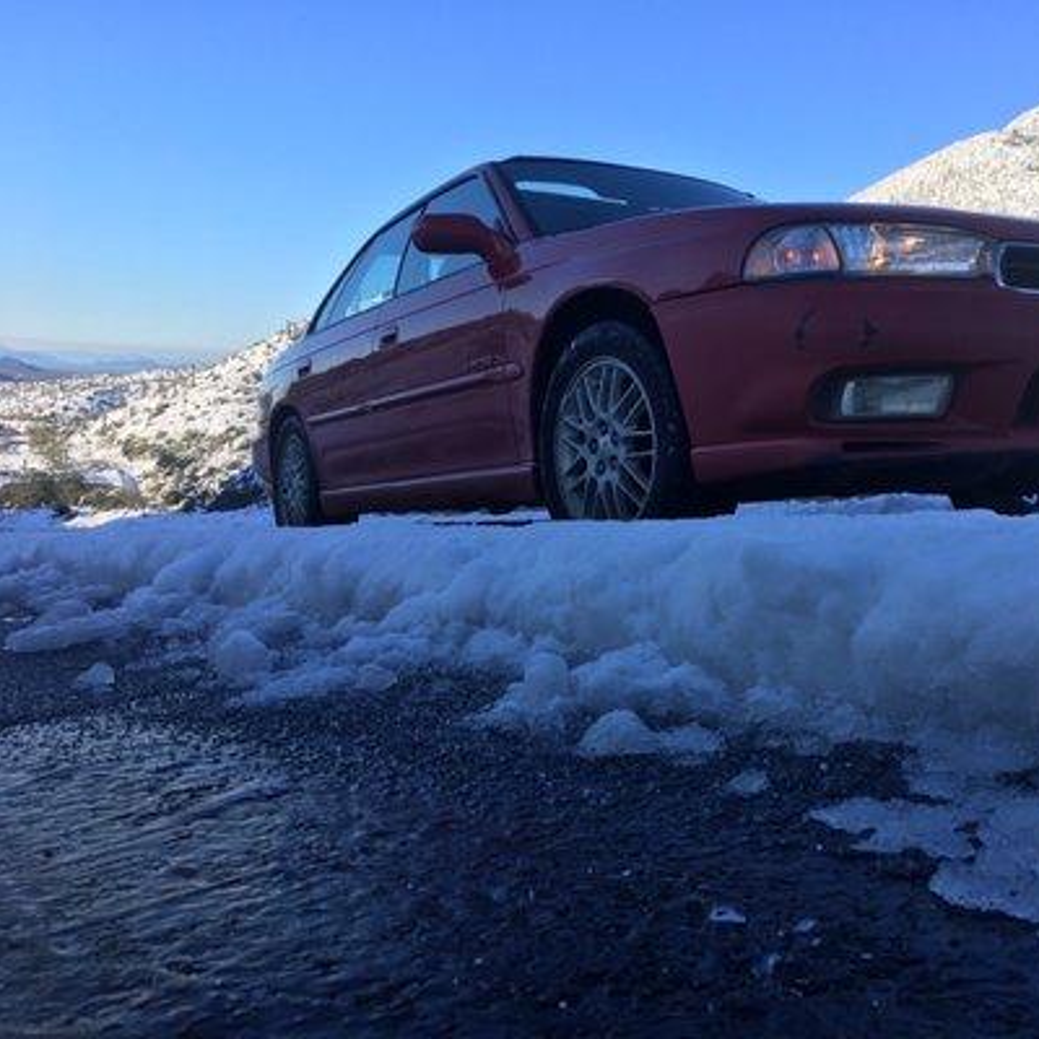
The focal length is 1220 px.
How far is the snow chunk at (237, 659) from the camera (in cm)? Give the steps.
Edges: (208, 656), (273, 656)
Real size ≈ 14.8 cm
Size in the image = 273 - 208 = 65 px
Distance from the camera = focal length × real size / size in the image = 1220 × 14.8 / 65 = 277.8 cm
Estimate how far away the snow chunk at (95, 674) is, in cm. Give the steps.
Edges: (75, 679), (115, 679)
Real size ≈ 9.6 cm
Size in the image = 115 - 75 = 40 px
Distance from the camera = focal length × real size / size in the image = 1220 × 9.6 / 40 = 292.8 cm
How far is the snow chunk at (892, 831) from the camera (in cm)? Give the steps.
Edges: (813, 818), (974, 834)
Real size ≈ 19.7 cm
Size in the image = √((974 - 813)² + (834 - 818)²) = 162 px
Distance from the camera = focal length × real size / size in the image = 1220 × 19.7 / 162 = 148.4 cm
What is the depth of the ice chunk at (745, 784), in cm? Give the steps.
Edges: (727, 792), (768, 774)
Real size ≈ 6.3 cm
Size in the image = √((768 - 727)² + (792 - 774)²) = 45 px
Distance from the camera = focal length × real size / size in the image = 1220 × 6.3 / 45 = 170.8 cm
